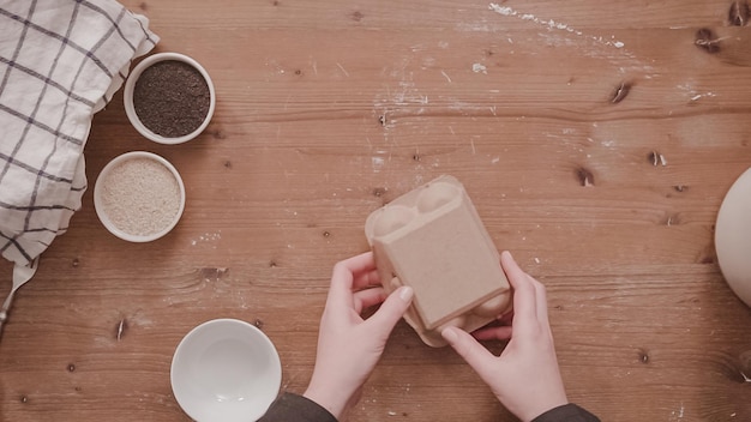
Do you know how wide the bowl of coarse sugar located at x=139, y=197 is, in mm? No need to be exact. -> 91 mm
Do you know how wide the brown cardboard egg carton located at x=439, y=259 is, in mm? No need to be exact. -> 108 mm
Do you know how wide the bowl of cocoa powder located at x=169, y=98 is, in mm? No need to be exact. -> 89 mm
Depth to the bowl of coarse sugar located at x=139, y=197, please. I need it in mm. No need to be exact. -> 1048 mm
depth of the bowl of cocoa powder located at x=169, y=98
I need it in mm. No need to be exact. -> 1050 mm
What's the depth to the brown cardboard egg carton located at x=439, y=259, in mm? No need to be exact. -> 988 mm
